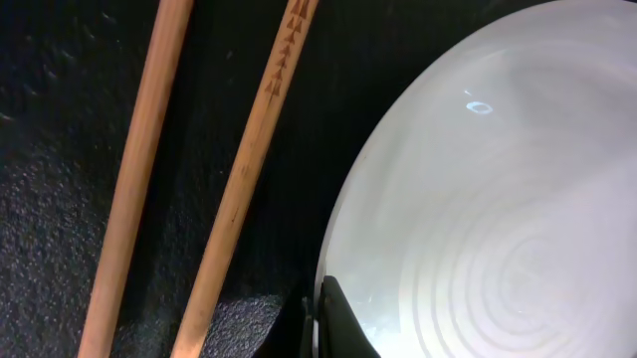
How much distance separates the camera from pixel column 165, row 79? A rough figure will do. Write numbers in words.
eight centimetres
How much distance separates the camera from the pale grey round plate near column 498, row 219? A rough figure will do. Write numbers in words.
eleven centimetres
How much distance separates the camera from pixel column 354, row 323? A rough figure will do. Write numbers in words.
seven centimetres
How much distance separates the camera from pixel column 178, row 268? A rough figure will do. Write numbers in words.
nine centimetres
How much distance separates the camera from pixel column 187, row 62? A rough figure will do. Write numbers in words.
nine centimetres
